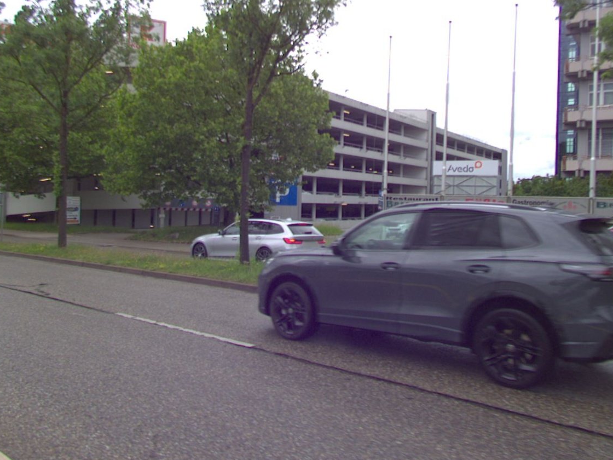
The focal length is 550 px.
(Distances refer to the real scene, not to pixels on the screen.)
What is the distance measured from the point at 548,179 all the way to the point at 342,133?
2805cm

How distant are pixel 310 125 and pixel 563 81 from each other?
3248 cm

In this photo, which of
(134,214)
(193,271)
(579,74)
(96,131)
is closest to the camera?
(193,271)

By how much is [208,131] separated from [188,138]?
3.26 metres

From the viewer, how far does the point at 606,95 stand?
4768 cm

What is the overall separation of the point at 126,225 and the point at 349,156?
2844 centimetres

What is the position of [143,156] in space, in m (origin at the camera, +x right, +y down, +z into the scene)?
(-8.13, -3.58, 26.86)

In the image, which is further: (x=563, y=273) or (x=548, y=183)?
(x=548, y=183)

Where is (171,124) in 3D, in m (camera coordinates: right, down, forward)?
(-7.23, -5.46, 28.75)

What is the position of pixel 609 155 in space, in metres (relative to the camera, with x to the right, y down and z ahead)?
(26.31, -6.30, 47.29)

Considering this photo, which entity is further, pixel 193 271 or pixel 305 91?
pixel 305 91

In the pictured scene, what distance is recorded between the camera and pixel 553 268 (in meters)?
4.71

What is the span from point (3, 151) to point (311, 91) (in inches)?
791

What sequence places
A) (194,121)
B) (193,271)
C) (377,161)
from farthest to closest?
(377,161) → (194,121) → (193,271)

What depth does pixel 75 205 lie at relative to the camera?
36.6 meters

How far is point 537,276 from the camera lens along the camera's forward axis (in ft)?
15.7

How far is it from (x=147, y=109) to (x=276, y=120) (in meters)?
7.02

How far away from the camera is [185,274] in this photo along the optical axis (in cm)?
1273

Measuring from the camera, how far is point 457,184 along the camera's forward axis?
5436cm

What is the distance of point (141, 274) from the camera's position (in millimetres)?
13482

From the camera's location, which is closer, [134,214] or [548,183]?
[548,183]

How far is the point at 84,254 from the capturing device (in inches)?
697

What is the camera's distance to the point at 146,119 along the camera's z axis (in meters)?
27.5
